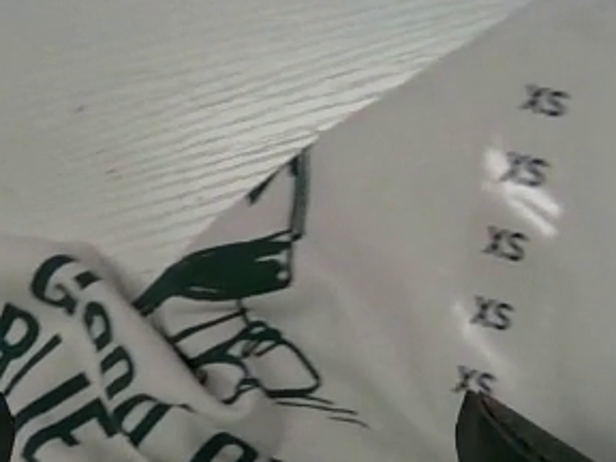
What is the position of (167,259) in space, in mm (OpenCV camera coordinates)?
(-40, 8, 236)

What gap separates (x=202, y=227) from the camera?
236mm

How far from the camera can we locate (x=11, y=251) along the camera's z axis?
0.224 metres

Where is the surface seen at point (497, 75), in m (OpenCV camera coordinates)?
(0.048, -0.039, 0.221)

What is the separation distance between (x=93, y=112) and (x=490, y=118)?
0.367 feet

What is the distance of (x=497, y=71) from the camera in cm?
22.2

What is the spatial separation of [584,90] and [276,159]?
0.264ft

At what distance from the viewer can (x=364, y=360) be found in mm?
222

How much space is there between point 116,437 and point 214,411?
0.029 m

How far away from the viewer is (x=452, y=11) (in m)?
0.226

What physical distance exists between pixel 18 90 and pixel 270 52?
78mm

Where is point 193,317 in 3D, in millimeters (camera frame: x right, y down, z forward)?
(-30, 23, 217)

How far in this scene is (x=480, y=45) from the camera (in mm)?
223

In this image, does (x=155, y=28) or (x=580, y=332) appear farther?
(x=155, y=28)

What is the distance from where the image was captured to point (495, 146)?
0.219m

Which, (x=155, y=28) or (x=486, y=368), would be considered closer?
(x=486, y=368)

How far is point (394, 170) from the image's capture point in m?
0.224

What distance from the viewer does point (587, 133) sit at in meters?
0.215

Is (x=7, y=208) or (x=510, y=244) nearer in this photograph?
(x=510, y=244)

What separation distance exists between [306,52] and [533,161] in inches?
2.63

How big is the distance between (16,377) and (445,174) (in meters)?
0.131
